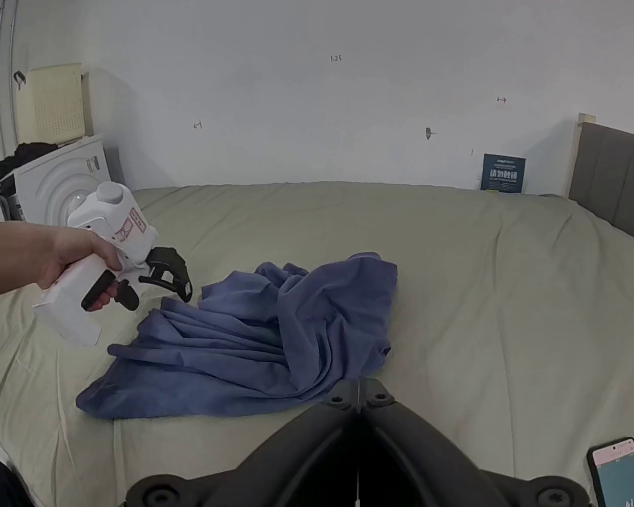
If you measured from the camera, would pixel (310, 98) or pixel (258, 168) be closer?
1: pixel (310, 98)
2: pixel (258, 168)
Answer: 1
Is it the case that pixel (578, 136) is closer to the camera than pixel (119, 269)?
1: No
2: Yes
Answer: 1
Depth to pixel (210, 41), please.
1: 39.6 cm
2: 95.8 cm
3: 25.4 cm
4: 61.6 cm
Answer: 2
Which sits in front relative to the camera, pixel (356, 331) or pixel (235, 110)?
1: pixel (356, 331)
2: pixel (235, 110)
Answer: 1
